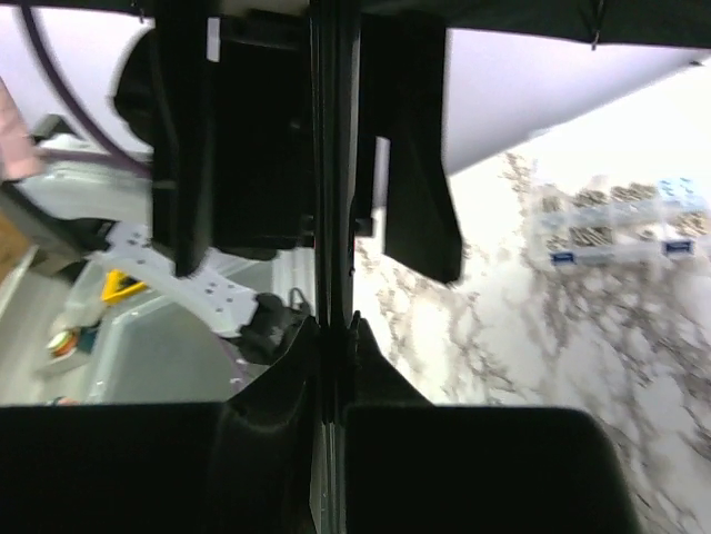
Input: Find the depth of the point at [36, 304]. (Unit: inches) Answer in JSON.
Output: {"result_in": 93.2}
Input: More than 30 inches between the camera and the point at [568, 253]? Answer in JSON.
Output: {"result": false}
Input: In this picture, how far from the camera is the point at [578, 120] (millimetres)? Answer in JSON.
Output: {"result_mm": 695}
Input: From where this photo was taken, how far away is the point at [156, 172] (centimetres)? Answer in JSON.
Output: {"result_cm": 17.1}
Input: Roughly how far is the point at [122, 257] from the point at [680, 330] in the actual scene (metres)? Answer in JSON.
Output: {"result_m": 0.604}
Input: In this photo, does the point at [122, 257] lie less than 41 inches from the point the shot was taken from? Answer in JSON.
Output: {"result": true}
